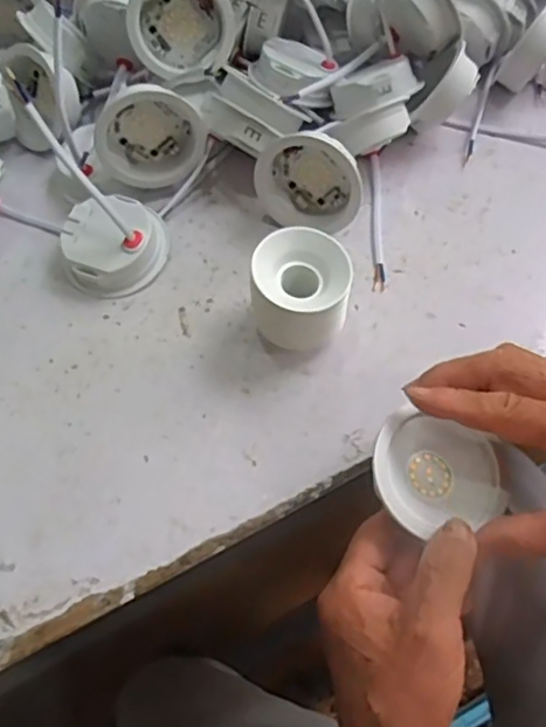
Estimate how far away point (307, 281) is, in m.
0.374
